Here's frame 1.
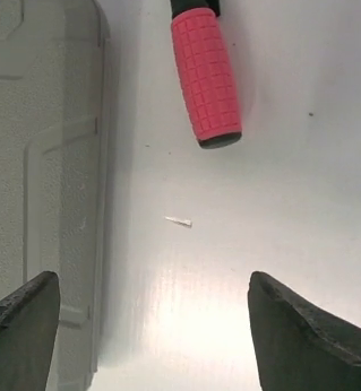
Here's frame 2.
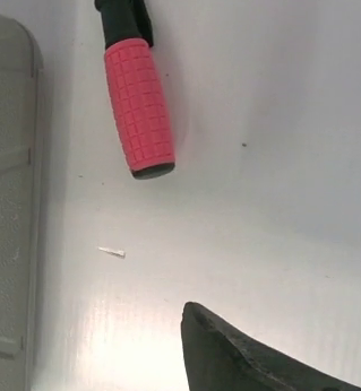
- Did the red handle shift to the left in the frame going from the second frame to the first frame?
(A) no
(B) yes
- A
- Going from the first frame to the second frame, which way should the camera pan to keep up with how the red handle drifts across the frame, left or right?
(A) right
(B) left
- B
